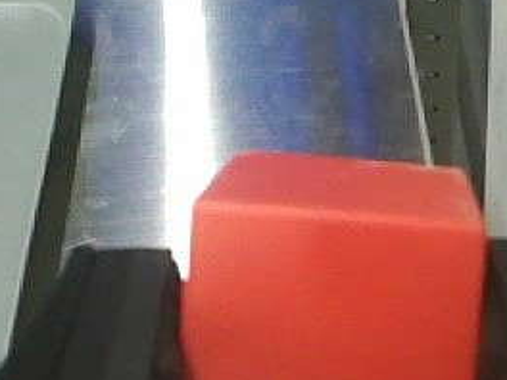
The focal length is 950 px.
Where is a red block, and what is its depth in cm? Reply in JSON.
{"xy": [337, 283], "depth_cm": 10.1}
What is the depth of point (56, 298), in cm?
9.9
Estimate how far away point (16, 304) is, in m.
0.304
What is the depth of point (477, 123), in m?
1.029
